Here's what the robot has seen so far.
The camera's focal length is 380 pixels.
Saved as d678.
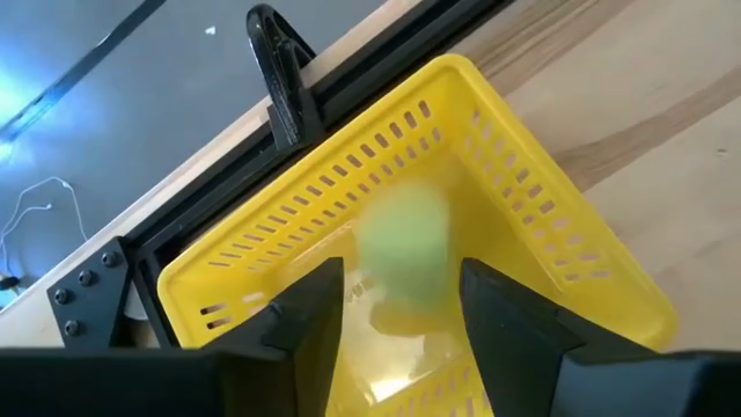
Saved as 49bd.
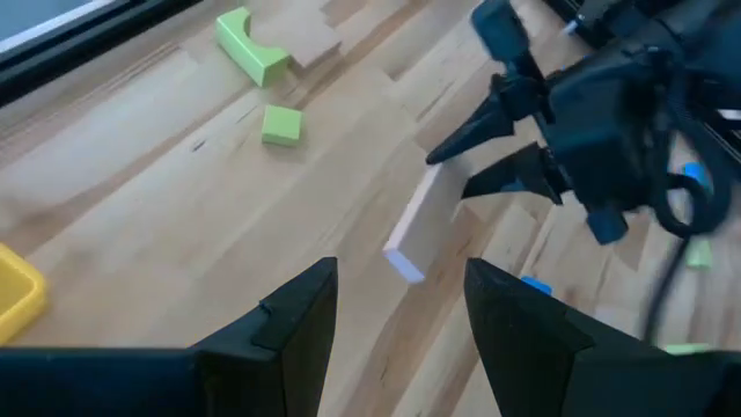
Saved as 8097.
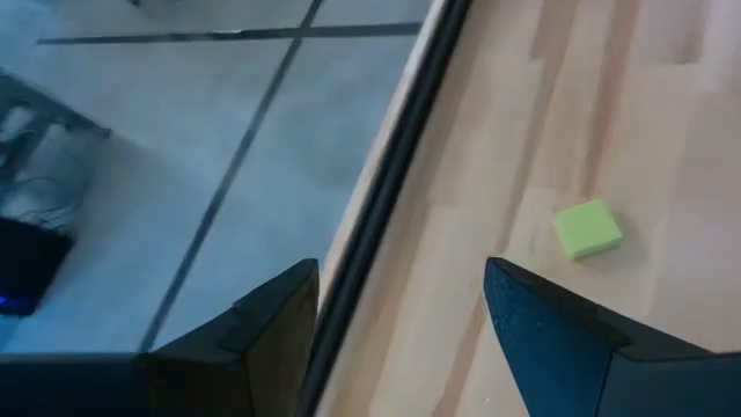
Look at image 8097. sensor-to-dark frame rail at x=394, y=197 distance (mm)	323
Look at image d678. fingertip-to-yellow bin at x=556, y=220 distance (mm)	62
